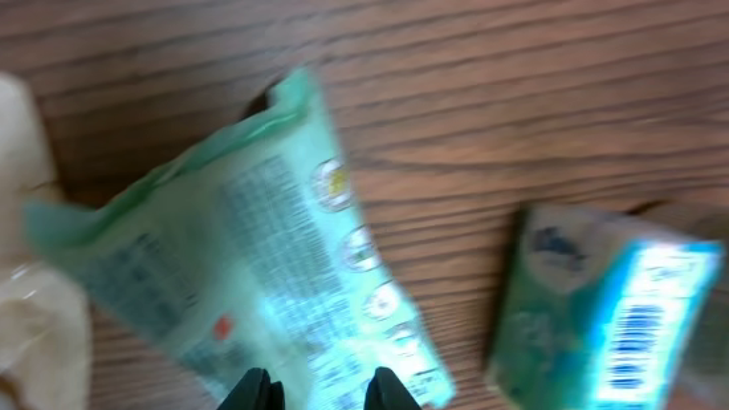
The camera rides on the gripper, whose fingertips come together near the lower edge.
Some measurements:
What's the remaining forward stroke to the mint-green wipes packet?
2.0 cm
Right or left: which way to slide the gripper toward the mint-green wipes pack at (613, 276)?
1: right 2: left
1: right
Left or right of the gripper: the mint-green wipes packet?
1: left 2: right
1: left
How far is the mint-green wipes pack at (613, 276) in front of your fingers, counting only the gripper's forward direction?
1: 5.1 cm 2: 1.6 cm 3: 2.8 cm
3: 2.8 cm
